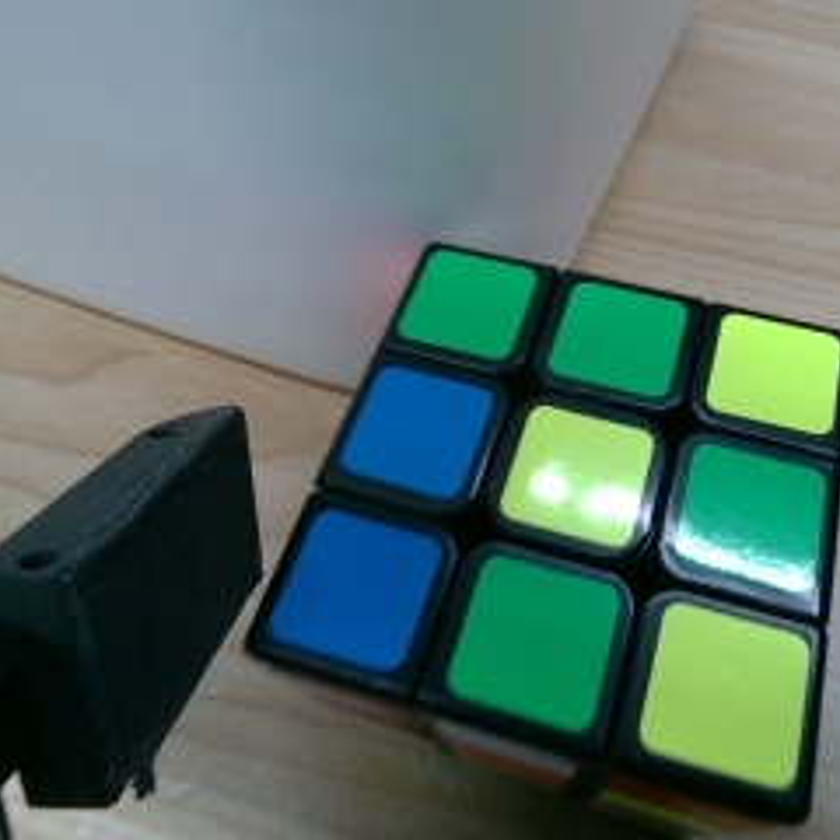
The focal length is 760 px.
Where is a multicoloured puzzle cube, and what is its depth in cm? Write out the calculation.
Location: (551, 593)
Endpoints: (319, 483), (828, 596)
Size in pixels = √((828 - 319)² + (596 - 483)²) = 521 px
True size ≈ 5.5 cm
Distance = focal length × true size / size in pixels = 760 × 5.5 / 521 = 8.0 cm
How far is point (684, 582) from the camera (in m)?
0.078
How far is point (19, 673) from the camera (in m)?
0.062
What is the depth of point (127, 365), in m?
0.163
